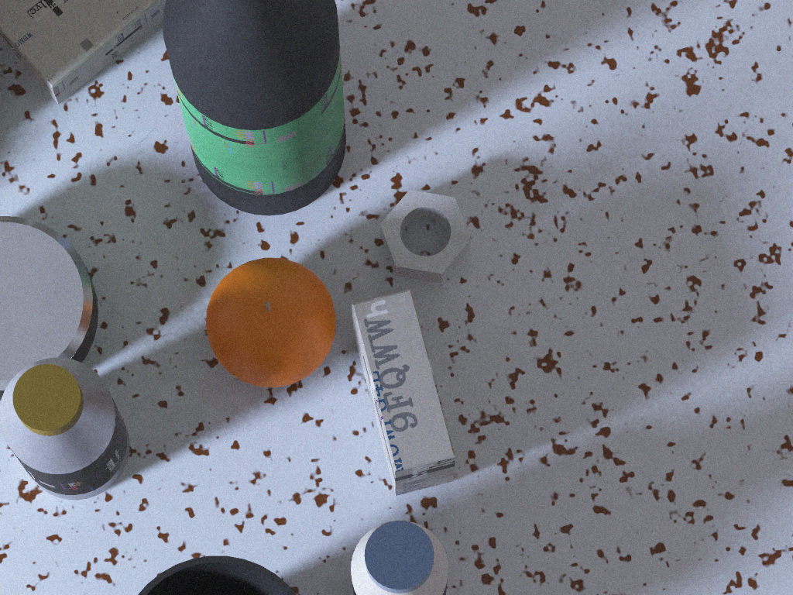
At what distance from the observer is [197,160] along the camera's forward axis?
4.812ft

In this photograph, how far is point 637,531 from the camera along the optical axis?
145.7 centimetres

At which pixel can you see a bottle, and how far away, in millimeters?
[399,562], 1314 millimeters

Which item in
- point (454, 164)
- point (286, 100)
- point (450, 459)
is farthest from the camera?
point (454, 164)

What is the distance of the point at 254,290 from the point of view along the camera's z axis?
4.681 feet

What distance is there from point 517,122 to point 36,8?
0.792 ft

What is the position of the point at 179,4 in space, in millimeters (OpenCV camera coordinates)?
(-93, -125, 1300)

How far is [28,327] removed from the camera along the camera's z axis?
1.44m

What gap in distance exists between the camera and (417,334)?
55.43 inches

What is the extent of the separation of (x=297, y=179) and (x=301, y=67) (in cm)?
14.4

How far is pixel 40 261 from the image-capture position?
145.1 centimetres

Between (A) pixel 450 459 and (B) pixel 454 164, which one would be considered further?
(B) pixel 454 164

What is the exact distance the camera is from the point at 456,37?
4.962 ft

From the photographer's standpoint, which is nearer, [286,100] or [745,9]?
[286,100]

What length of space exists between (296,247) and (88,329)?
0.11 meters

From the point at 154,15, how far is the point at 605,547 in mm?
341

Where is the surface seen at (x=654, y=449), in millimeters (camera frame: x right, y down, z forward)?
(124, 73, 1466)

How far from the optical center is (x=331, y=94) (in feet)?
4.47
